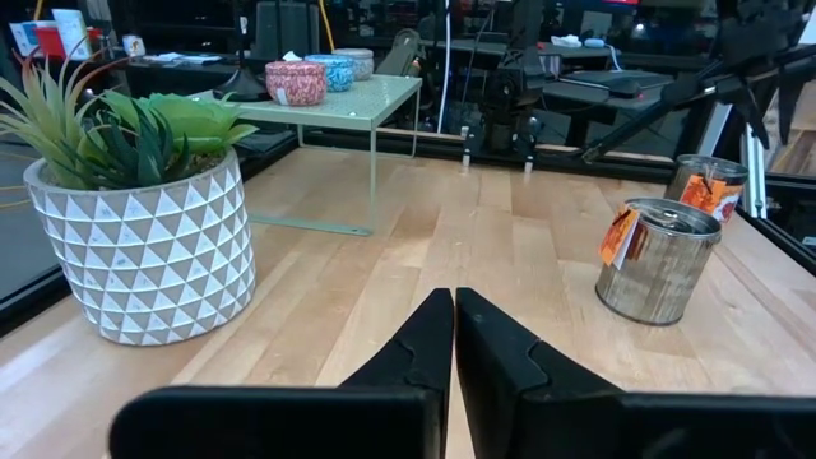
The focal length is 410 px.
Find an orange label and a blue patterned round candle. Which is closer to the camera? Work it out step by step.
Orange label: at (619, 233), depth ≈ 35.0 cm
Blue patterned round candle: at (338, 64), depth ≈ 51.1 cm
Depths: 35.0 < 51.1
Answer: orange label
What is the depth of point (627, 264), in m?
0.349
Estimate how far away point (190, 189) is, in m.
0.266
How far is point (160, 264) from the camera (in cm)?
27.2
